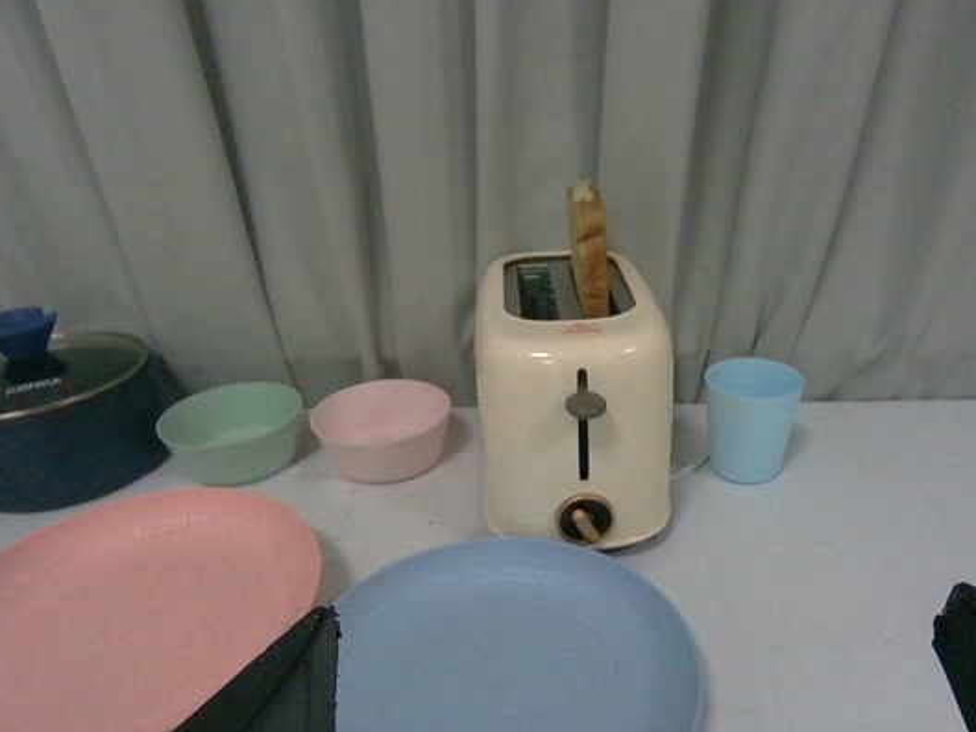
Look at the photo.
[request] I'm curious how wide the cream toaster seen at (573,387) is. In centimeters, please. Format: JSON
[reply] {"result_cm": 12.4}
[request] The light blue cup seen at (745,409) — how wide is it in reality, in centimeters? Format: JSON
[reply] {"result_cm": 6.4}
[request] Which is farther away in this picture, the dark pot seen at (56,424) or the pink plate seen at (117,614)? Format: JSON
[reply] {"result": "dark pot"}
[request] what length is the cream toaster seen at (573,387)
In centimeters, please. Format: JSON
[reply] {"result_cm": 19.0}
